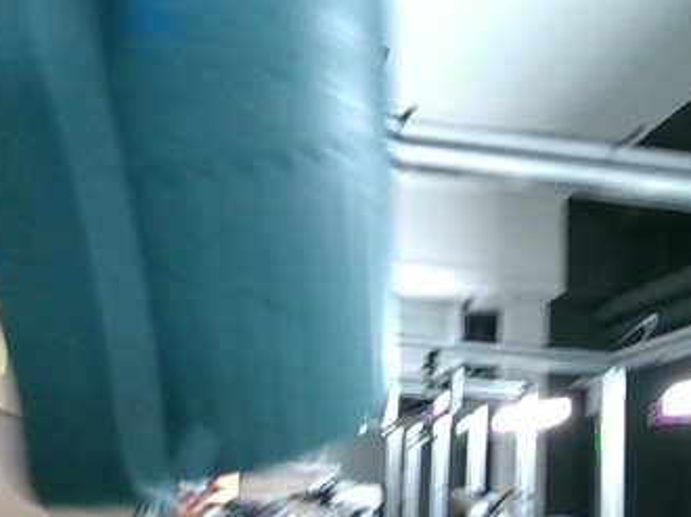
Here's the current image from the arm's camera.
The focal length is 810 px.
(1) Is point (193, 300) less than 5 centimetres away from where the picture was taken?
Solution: No
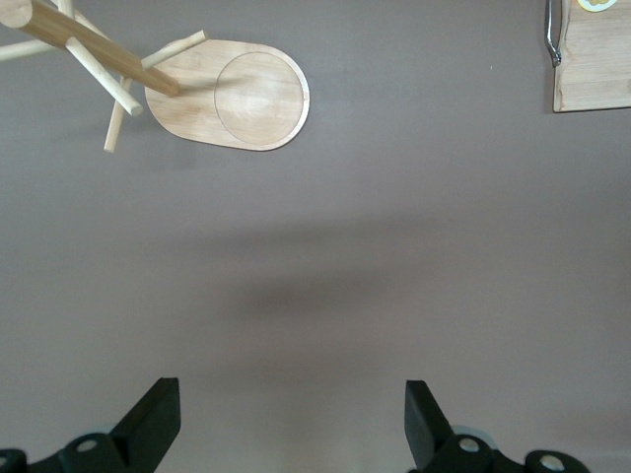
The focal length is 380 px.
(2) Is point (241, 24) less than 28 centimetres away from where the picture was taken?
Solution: No
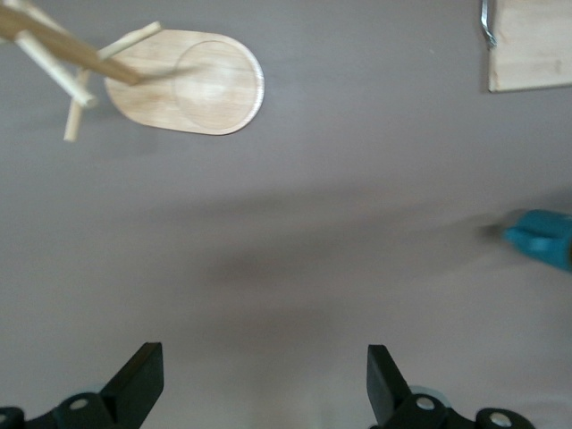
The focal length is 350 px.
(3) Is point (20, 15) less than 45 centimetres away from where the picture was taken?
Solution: Yes
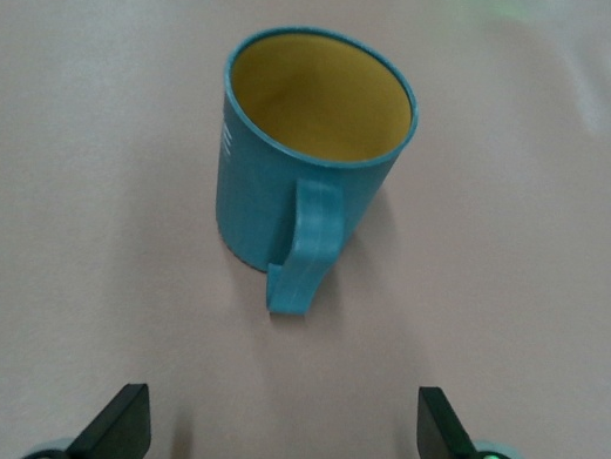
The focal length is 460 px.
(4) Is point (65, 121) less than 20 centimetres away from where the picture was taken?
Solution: No
